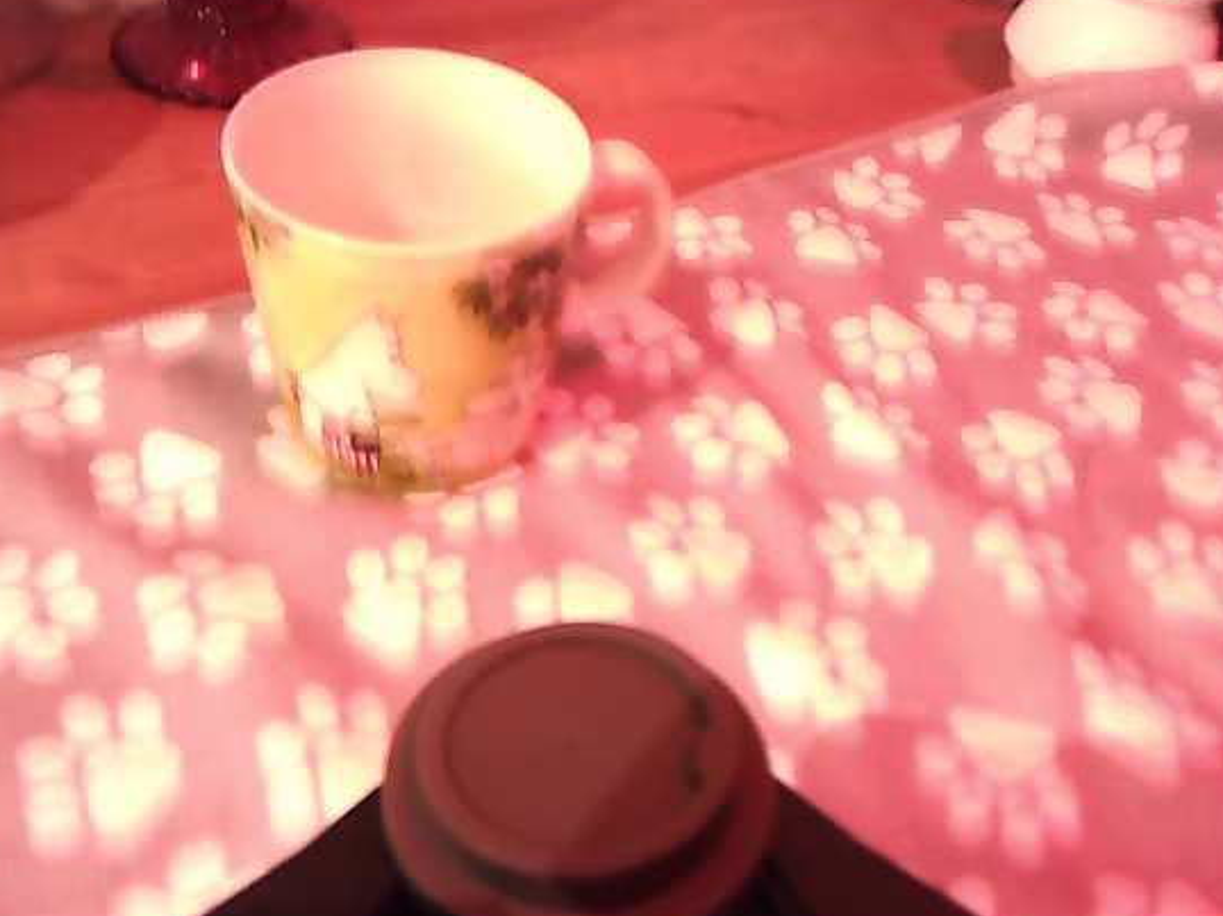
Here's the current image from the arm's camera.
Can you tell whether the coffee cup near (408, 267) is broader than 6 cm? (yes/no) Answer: yes
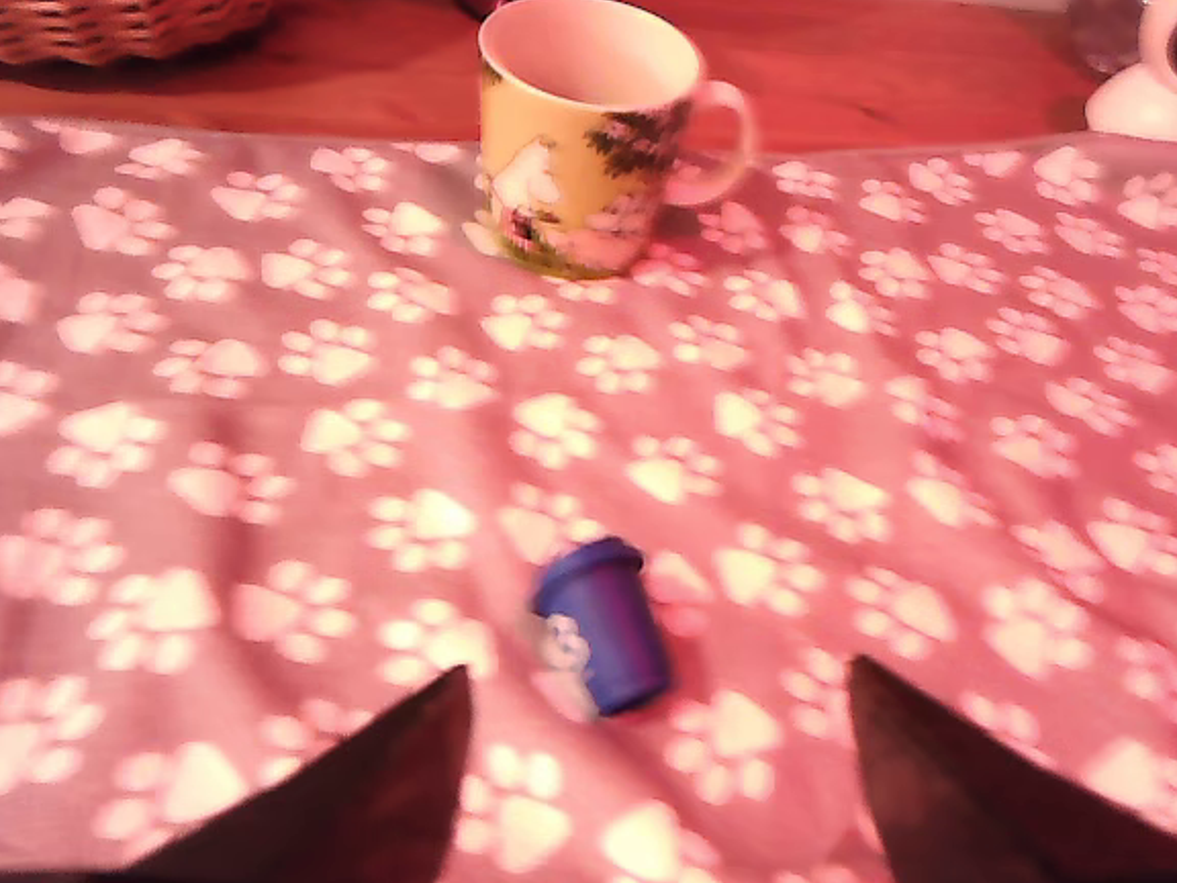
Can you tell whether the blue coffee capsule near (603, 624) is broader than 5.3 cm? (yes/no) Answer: no
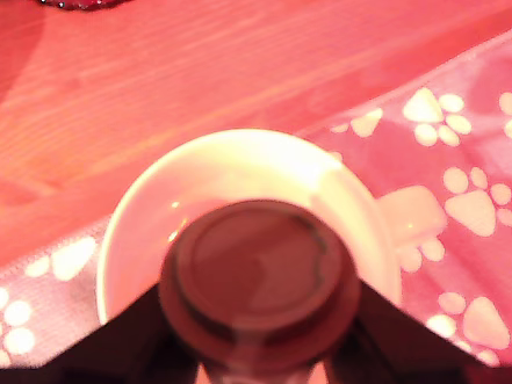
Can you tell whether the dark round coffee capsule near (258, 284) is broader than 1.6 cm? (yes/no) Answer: yes
